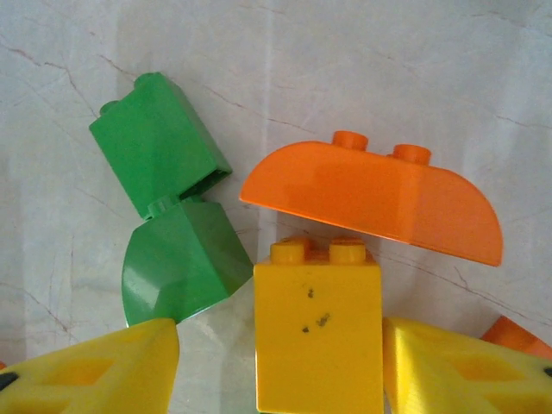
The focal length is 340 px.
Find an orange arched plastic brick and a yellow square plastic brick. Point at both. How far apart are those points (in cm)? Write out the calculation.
Orange arched plastic brick: pixel (371, 203), depth ≈ 8.1 cm
Yellow square plastic brick: pixel (317, 332), depth ≈ 8.3 cm
Gap across the image ≈ 3.4 cm
Depth gap = 8.3 − 8.1 = 0.2 cm
Distance = √(gap across the image² + depth gap²) = √(3.4² + 0.2²) = 3.4 cm
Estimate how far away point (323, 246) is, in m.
0.114
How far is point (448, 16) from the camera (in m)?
0.106
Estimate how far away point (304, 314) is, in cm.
8.4
